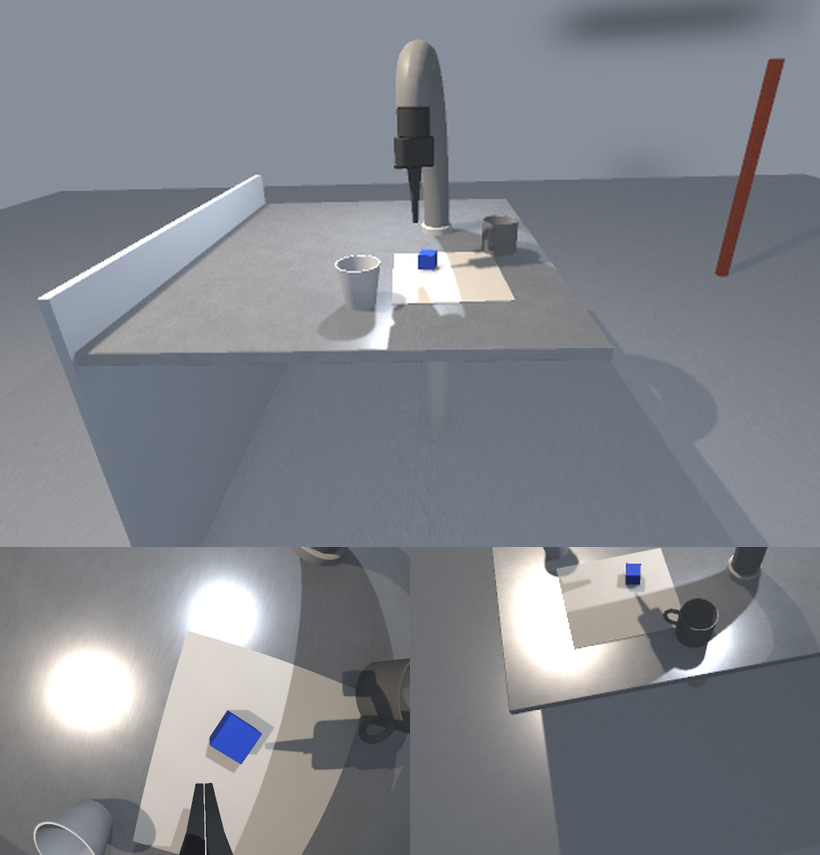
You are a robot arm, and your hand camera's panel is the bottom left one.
spatial distance the cube at (234, 737) to point (89, 596): 10.0 in.
range to the mug at (385, 697): 8.2 in.
depth of the cup at (68, 846): 9.2 in.
depth of point (10, 619): 10.2 in.
farther from viewpoint point (24, 745) vs the cube at (234, 737): Point (24, 745).
point (341, 549) depth from viewpoint: 9.3 in.
line length the mug at (385, 697) to the cup at (68, 846): 17.2 in.
